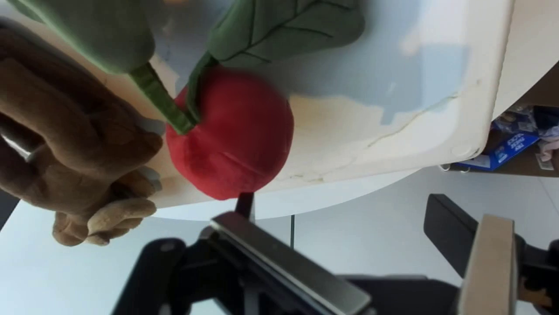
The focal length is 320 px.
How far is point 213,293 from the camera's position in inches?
4.45

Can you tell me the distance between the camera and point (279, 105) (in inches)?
7.03

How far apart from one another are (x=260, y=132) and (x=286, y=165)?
0.368 feet

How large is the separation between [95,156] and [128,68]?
0.082 meters

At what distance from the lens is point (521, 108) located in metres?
1.065

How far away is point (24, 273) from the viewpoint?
1009 mm

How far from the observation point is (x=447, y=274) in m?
1.039

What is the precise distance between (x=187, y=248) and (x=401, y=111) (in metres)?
0.172

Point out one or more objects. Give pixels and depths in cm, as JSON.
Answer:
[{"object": "brown animal", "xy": [66, 144], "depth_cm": 18.8}, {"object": "radish", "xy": [232, 135], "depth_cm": 16.6}]

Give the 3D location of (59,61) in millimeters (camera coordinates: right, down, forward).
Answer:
(-135, -59, 195)

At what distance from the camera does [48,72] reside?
0.187 metres

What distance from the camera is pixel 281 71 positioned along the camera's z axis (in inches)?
7.92

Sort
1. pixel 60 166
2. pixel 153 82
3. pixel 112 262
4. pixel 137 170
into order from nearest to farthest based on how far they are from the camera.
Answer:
1. pixel 153 82
2. pixel 60 166
3. pixel 137 170
4. pixel 112 262

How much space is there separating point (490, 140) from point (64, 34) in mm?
1404

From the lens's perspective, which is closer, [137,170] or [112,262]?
[137,170]

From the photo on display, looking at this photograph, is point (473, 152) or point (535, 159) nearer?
point (473, 152)

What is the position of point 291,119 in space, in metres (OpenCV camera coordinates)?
(0.006, -0.023, 0.187)

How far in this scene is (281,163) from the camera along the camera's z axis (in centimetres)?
18.3
